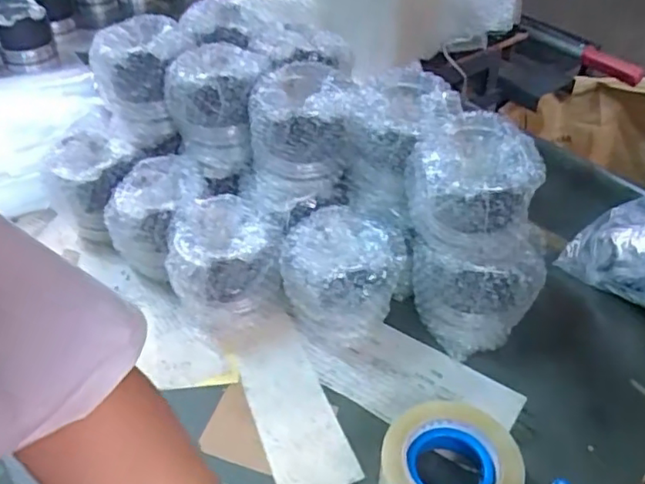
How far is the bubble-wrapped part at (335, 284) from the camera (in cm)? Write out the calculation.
Endpoints: (342, 205), (343, 347)
True span: about 15.5 cm
Span in pixels = sqrt((343 - 342)^2 + (347 - 205)^2) = 142 px
Focal length: about 590 px
Depth = focal length * true span / span in pixels = 590 * 15.5 / 142 = 64.4 cm
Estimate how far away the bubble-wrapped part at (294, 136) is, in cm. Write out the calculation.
Endpoints: (284, 65), (284, 211)
True span: about 16.6 cm
Span in pixels = 211 - 65 = 146 px
Depth = focal length * true span / span in pixels = 590 * 16.6 / 146 = 67.1 cm
